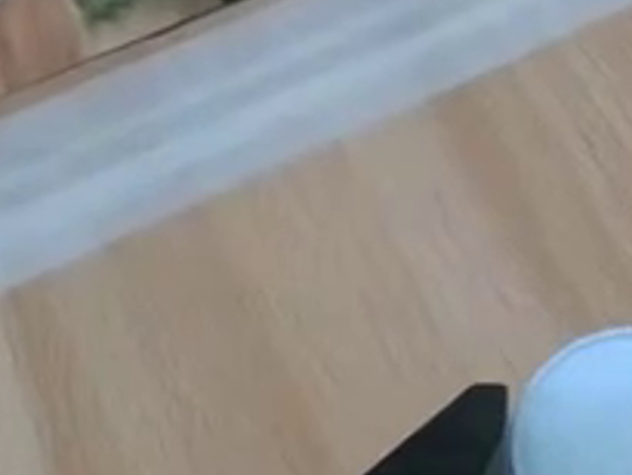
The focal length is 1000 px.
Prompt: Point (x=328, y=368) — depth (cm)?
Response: 18.5

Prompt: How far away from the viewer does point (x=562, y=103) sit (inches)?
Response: 8.0

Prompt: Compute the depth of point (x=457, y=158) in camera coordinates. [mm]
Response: 202

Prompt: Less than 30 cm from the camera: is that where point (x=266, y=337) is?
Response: Yes

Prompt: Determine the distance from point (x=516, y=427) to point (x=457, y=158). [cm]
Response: 10.7

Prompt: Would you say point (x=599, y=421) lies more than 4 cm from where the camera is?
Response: Yes

